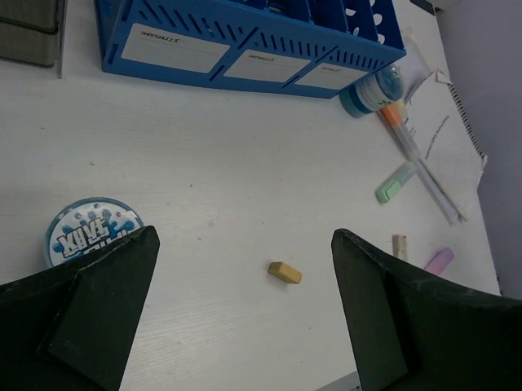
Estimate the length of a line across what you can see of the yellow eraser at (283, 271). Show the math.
Physical size ≈ 3.9 cm
Edge pixels: (269, 264), (300, 280)
Size in pixels = √((300 - 269)² + (280 - 264)²) = 35 px
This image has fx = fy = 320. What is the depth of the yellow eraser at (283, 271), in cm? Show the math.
Depth = focal length · physical size / size in pixels = 320 · 3.9 / 35 = 35.7 cm
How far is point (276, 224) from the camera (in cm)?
38.3
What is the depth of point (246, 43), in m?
0.291
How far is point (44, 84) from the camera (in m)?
0.275
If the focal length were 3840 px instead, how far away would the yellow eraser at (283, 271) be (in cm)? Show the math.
Depth = focal length · physical size / size in pixels = 3840 · 3.9 / 35 = 427.9 cm
